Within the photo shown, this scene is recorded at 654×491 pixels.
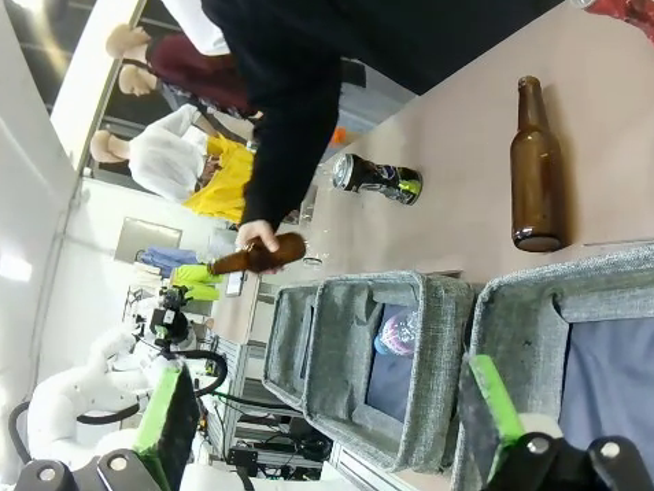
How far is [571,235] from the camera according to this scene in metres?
0.444

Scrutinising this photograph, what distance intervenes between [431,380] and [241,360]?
2151mm

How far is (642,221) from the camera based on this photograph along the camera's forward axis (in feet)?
1.194

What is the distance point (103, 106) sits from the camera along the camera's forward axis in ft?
15.785

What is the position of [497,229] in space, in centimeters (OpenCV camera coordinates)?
(19.8, -1.8, 56.0)

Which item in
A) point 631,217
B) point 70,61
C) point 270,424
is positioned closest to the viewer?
point 631,217

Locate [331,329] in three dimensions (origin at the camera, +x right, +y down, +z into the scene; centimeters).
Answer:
(0.7, 13.1, 76.6)

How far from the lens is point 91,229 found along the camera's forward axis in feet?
16.120

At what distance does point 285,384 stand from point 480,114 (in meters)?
0.668

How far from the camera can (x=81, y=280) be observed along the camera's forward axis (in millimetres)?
4770

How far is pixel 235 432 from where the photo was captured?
236.3 centimetres

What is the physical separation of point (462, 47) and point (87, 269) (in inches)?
195.96

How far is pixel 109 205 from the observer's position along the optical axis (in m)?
5.049

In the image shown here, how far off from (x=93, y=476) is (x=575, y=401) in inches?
15.77

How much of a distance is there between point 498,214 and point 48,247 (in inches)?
190.43

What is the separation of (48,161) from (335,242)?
3.941 metres

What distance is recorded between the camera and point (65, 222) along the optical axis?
15.768 feet

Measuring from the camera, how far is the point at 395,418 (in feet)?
2.130

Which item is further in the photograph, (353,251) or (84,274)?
(84,274)

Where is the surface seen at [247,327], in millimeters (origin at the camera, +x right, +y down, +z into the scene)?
(-410, 422, 2536)

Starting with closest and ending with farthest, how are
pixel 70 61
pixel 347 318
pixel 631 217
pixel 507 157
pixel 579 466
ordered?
pixel 579 466
pixel 631 217
pixel 507 157
pixel 347 318
pixel 70 61

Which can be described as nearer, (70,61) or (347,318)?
(347,318)

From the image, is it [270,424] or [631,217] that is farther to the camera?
[270,424]
